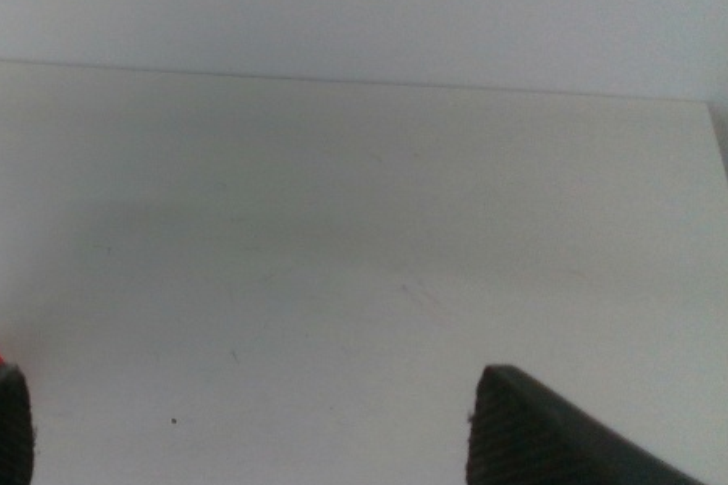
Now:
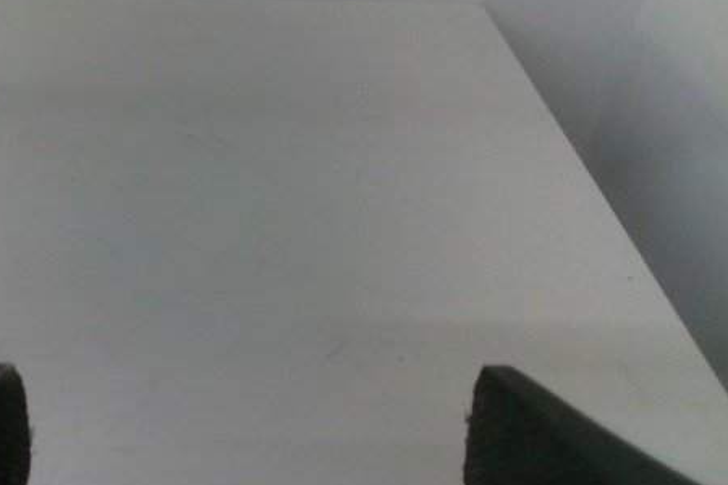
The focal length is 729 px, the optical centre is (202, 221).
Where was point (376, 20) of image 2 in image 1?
[591, 126]
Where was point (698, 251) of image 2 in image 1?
out of view
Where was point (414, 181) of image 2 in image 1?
[607, 365]
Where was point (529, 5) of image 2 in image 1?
out of view
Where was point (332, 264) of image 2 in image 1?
hidden
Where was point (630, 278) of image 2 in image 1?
out of view
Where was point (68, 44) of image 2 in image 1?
[294, 154]
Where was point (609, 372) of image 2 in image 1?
out of view
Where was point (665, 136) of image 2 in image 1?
out of view
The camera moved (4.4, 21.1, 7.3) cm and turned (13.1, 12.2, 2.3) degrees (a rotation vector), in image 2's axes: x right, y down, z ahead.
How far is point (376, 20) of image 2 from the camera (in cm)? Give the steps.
In image 1: (591, 126)
Lens distortion: small
Without the rotation = (591, 126) rotated by (-13.1, -12.2, -2.3) degrees = (407, 284)
Disparity in y = 284 − 20 = 264 px
Pixels from centre = 284 − 221 = 63 px
Depth = (focal length × move down − pixels from centre × move ahead) / disparity = (729 × 21.1 − 63 × 7.3) / 264 = (15381.9 − 459.9) / 264 = 14922 / 264 = 56.5 cm
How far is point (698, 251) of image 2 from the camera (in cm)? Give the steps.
In image 1: out of view, so can't triangulate
Depth by eye ≈ 51.7 cm
